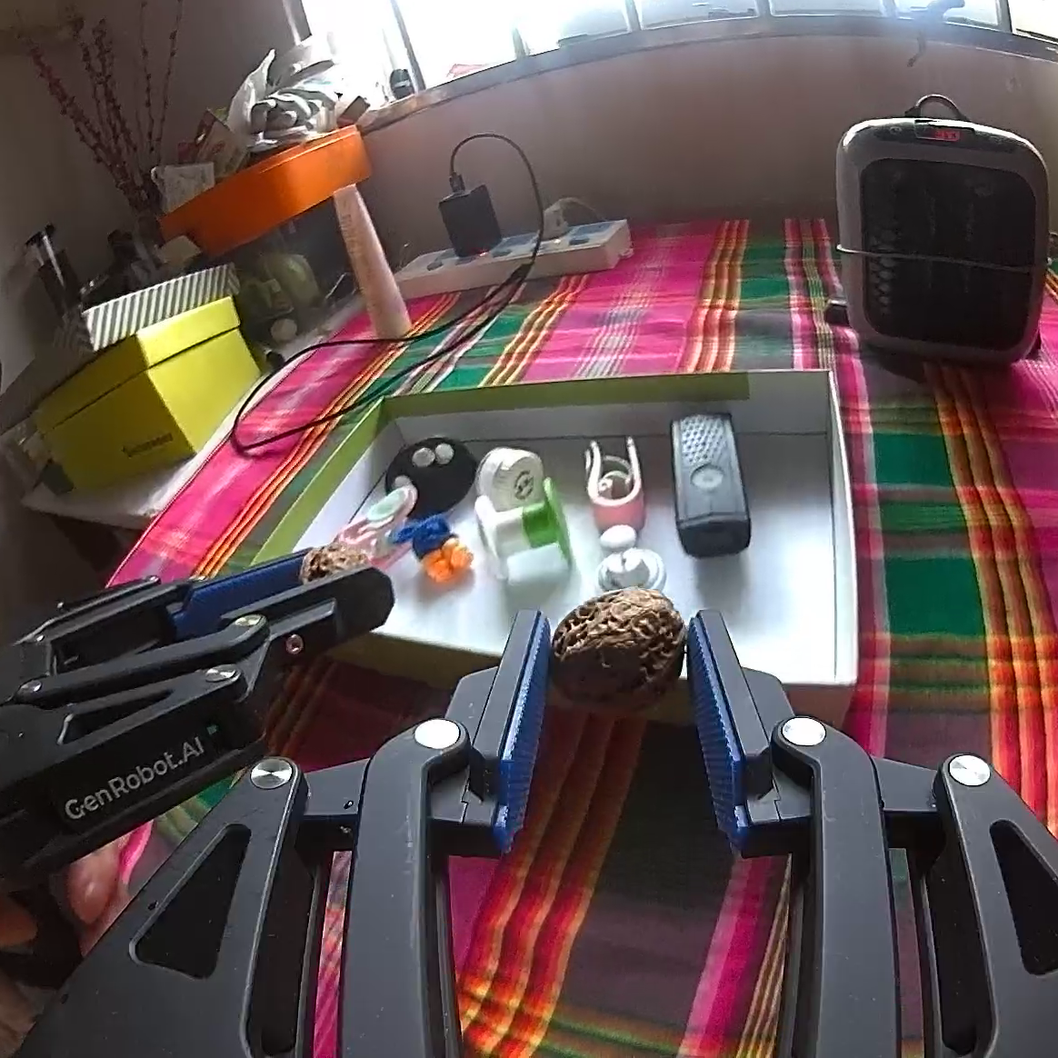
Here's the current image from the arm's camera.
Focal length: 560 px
the black remote grip opening: 0.026 m
farther from viewpoint the brown fuzzy ball located at column 618, row 649 vs the black remote: the black remote
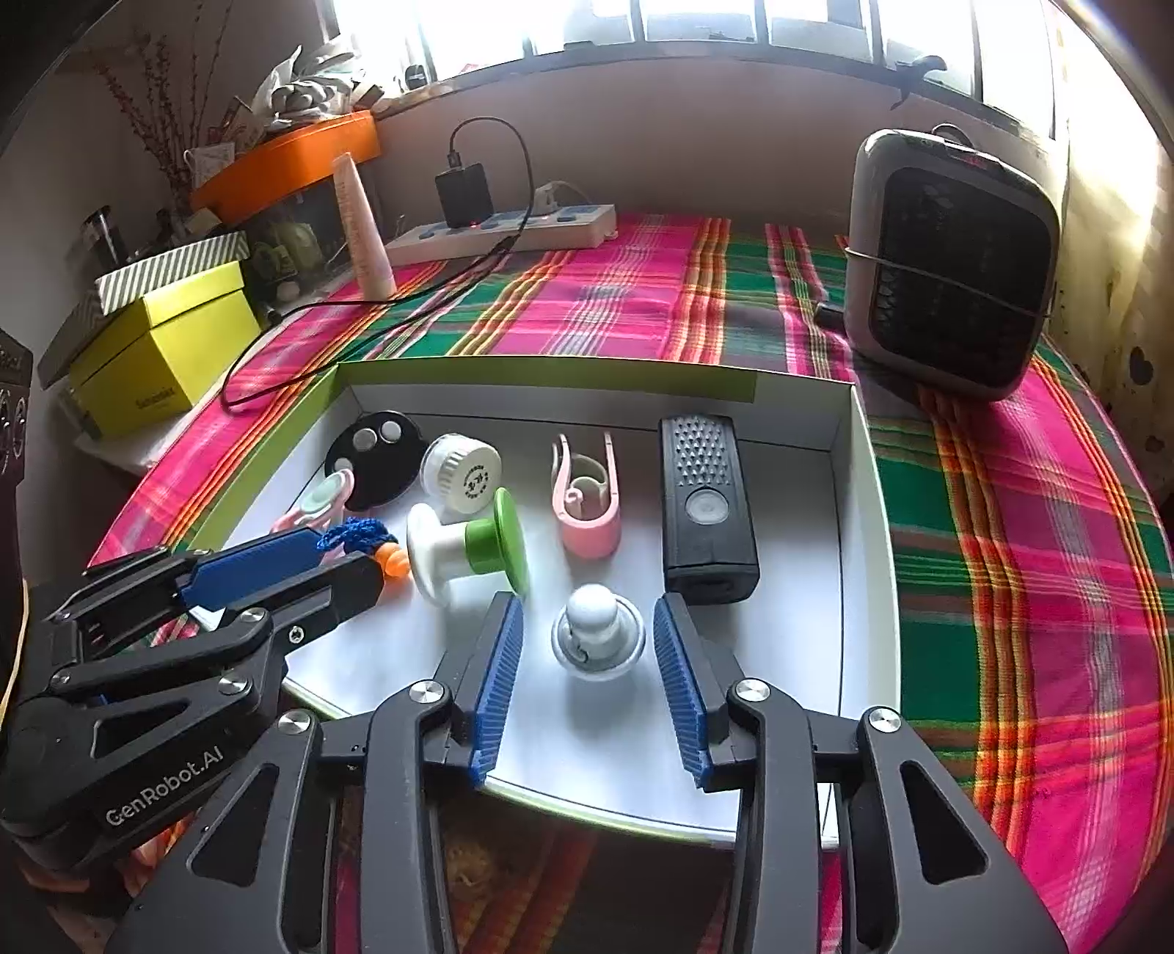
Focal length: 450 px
farther from viewpoint the pink clip located at column 585, row 498 vs the black remote located at column 711, row 555: the pink clip
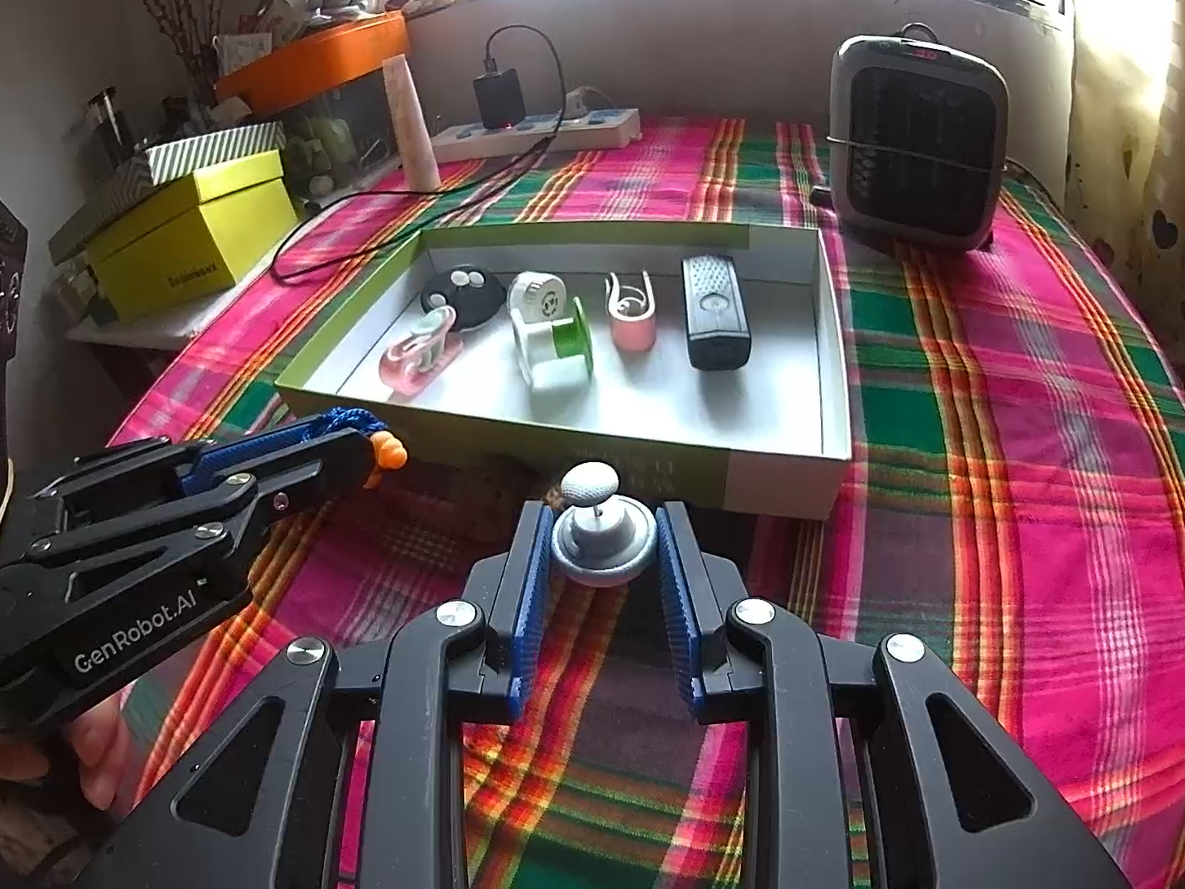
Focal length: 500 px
farther from viewpoint the black remote located at column 712, row 298 vs the shallow box located at column 681, row 442: the black remote
